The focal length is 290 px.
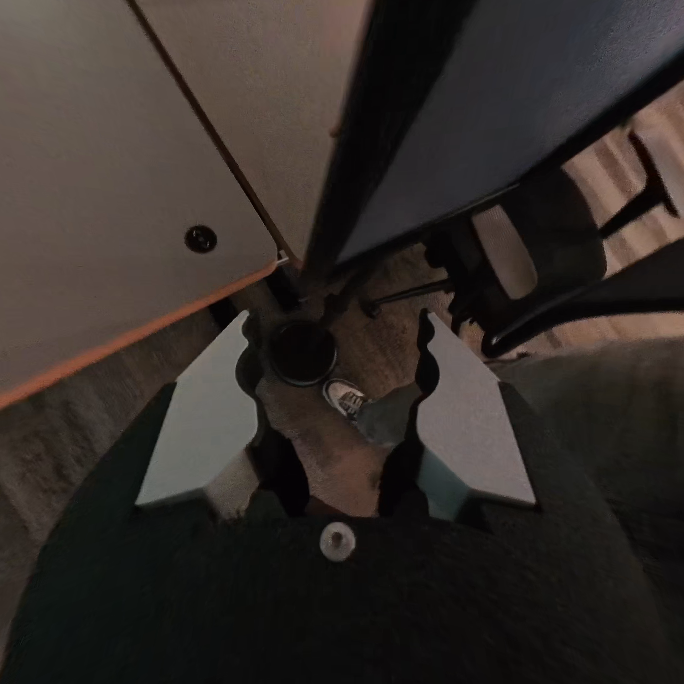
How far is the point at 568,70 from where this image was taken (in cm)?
11.0

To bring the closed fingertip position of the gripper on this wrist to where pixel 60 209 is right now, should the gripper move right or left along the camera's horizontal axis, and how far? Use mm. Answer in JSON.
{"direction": "left", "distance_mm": 307}

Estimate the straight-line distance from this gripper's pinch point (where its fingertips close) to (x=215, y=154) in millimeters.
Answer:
348

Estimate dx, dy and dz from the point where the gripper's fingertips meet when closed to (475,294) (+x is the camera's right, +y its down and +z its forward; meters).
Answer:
(0.306, -0.095, 0.506)

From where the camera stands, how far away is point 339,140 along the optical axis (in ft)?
0.256

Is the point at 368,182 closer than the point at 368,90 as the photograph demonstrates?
No

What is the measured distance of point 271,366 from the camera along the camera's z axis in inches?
40.00

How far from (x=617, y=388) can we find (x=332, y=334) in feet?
2.881

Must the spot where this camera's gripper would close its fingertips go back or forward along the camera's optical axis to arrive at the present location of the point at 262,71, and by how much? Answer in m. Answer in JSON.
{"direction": "forward", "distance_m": 0.285}

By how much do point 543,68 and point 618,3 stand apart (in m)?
0.020

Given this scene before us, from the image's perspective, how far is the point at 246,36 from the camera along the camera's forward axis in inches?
17.38

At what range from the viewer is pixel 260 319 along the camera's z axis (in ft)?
3.417

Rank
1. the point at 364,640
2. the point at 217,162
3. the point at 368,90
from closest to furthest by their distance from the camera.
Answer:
1. the point at 364,640
2. the point at 368,90
3. the point at 217,162

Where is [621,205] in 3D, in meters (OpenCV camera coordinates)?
(1.539, -0.754, 1.580)

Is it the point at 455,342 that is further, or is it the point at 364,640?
the point at 455,342

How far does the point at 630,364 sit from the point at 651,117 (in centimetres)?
262.0

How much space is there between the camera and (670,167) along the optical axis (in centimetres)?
68.0

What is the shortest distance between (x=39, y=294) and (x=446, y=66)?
1.324 feet

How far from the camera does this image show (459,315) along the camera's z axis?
0.804m

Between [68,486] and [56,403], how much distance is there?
24.7cm

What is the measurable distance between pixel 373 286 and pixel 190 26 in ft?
2.815

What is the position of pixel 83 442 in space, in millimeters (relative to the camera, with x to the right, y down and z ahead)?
(-781, 303, 868)

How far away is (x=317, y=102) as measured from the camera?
17.80 inches

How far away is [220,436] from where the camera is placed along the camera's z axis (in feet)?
0.238

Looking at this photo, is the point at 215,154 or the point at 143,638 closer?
the point at 143,638

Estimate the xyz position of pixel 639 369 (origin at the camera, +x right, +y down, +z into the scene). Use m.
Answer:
(0.289, 0.026, 0.279)

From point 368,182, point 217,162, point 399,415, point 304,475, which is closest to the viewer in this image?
point 368,182
